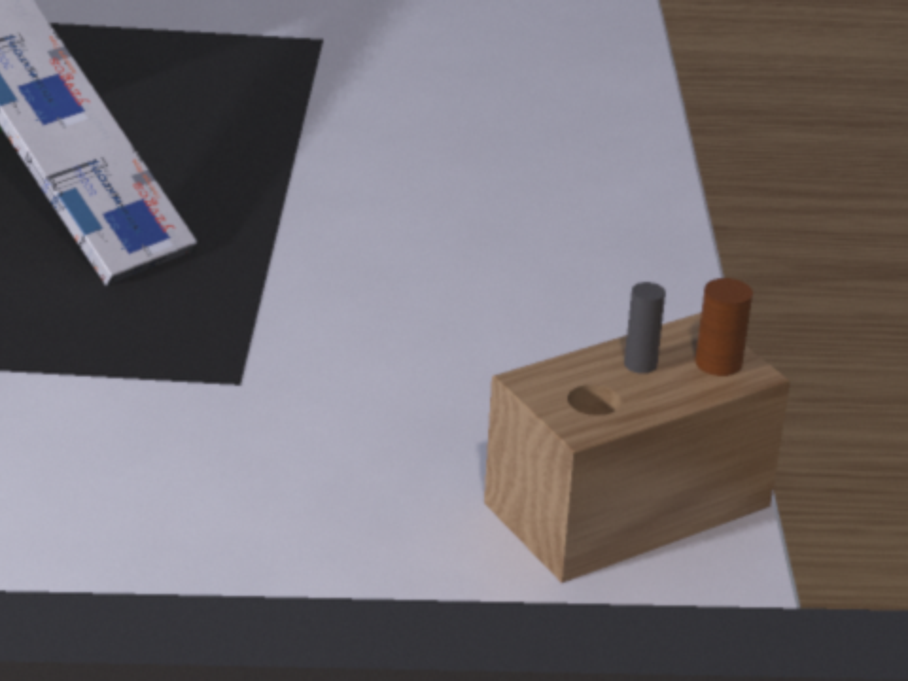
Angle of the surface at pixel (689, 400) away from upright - 90°
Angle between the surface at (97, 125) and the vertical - 58°
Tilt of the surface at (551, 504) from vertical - 0°
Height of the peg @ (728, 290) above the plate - 0.03 m
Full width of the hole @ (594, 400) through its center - 0.02 m
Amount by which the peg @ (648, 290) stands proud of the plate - 0.03 m
